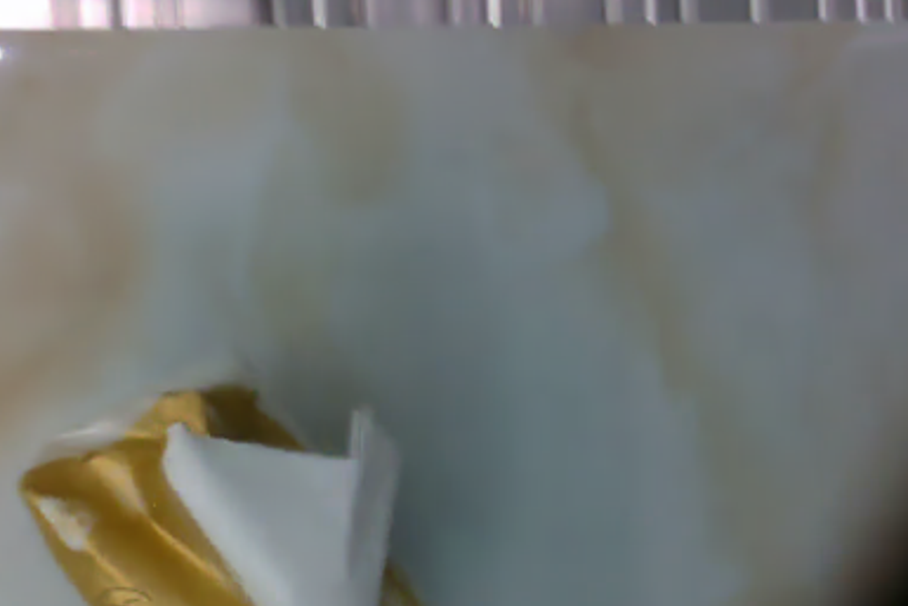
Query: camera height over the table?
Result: The camera is at 0.438 meters.
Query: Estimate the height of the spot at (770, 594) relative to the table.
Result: Its height is 0.000 meters.
